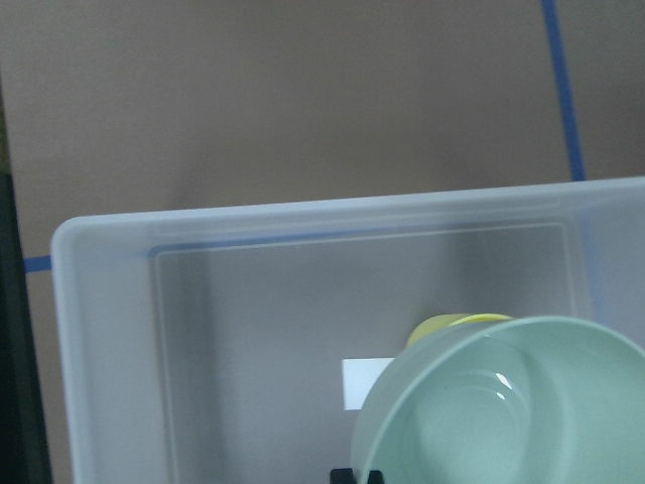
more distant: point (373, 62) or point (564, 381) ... point (373, 62)
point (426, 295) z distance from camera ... 32.6 cm
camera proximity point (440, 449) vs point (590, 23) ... point (440, 449)
